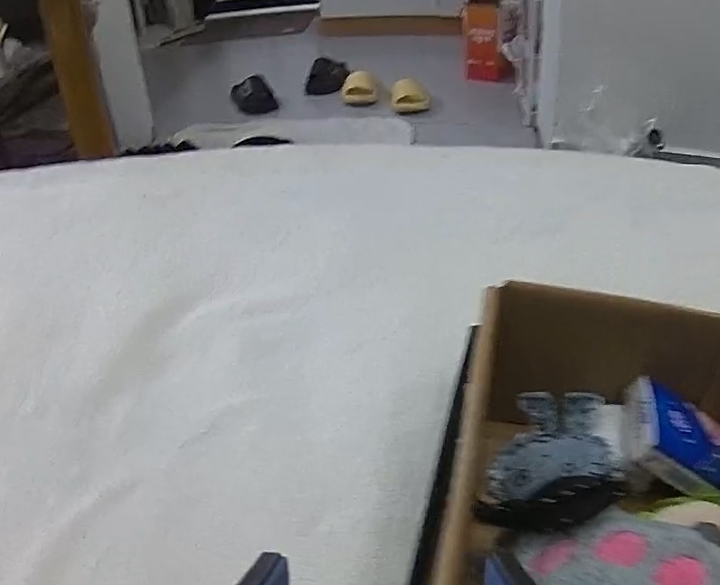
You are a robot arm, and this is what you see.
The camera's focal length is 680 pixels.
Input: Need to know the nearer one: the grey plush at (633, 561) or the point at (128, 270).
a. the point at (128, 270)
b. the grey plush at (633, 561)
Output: b
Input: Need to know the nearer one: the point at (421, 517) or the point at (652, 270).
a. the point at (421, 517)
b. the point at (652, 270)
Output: a
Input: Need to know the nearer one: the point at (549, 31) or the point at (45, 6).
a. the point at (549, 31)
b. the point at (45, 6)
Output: b
